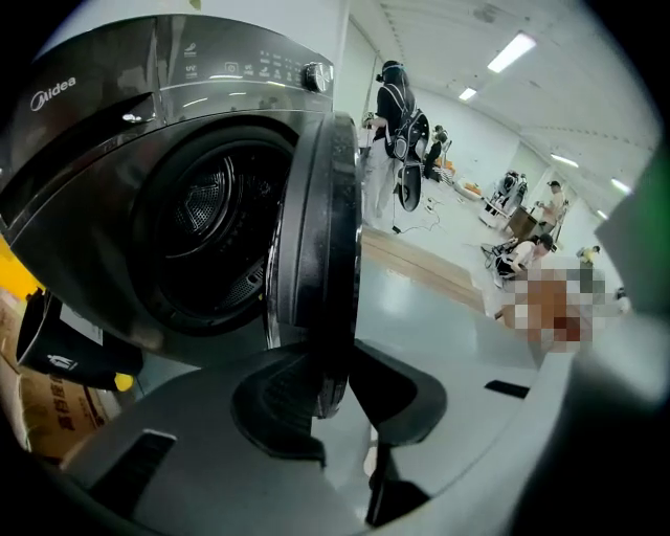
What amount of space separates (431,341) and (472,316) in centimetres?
39.9

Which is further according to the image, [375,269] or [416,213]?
[416,213]

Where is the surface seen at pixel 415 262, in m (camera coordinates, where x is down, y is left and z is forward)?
(-0.037, -0.650, 1.201)

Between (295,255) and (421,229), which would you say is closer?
(295,255)

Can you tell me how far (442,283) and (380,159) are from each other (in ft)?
4.014

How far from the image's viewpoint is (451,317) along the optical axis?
0.761m

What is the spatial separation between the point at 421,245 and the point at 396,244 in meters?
0.458

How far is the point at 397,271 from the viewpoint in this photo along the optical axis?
1052 mm

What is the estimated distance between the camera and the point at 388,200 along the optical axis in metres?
1.540

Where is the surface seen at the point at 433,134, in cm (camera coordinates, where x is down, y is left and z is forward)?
(-350.4, -261.2, 303.1)

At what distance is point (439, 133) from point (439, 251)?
12.907 feet

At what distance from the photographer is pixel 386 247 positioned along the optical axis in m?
1.264

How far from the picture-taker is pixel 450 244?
1719 millimetres

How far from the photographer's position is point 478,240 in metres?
1.973

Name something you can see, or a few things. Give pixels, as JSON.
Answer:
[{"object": "drum", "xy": [204, 225]}, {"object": "washing machine", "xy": [116, 137]}]

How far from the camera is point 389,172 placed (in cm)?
134.2

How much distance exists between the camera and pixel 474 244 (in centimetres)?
185.5

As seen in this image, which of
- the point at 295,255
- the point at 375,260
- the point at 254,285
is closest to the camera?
the point at 295,255
